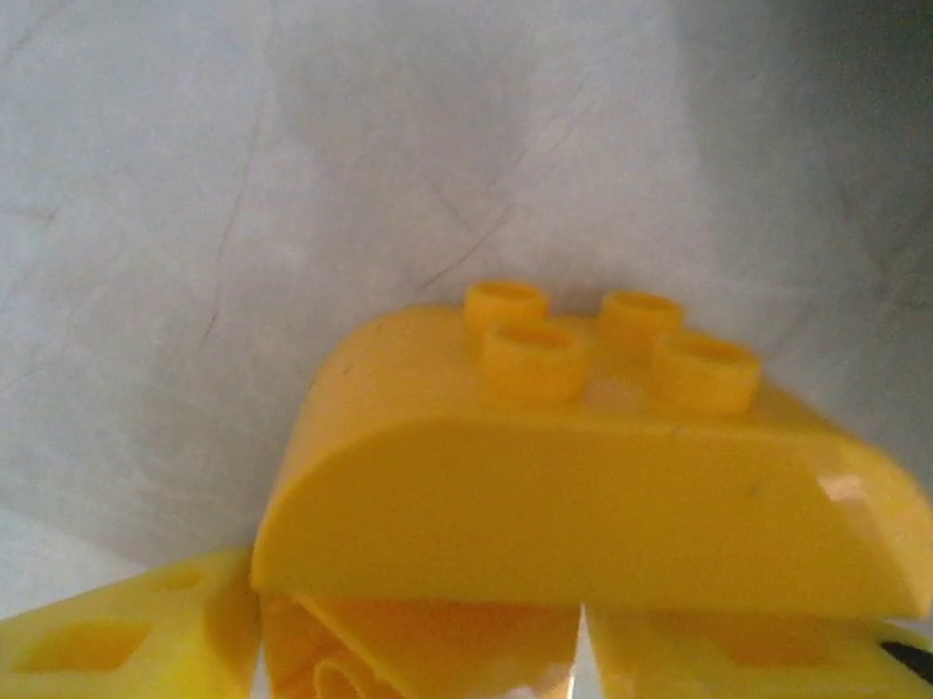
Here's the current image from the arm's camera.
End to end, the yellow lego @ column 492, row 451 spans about 55 mm.
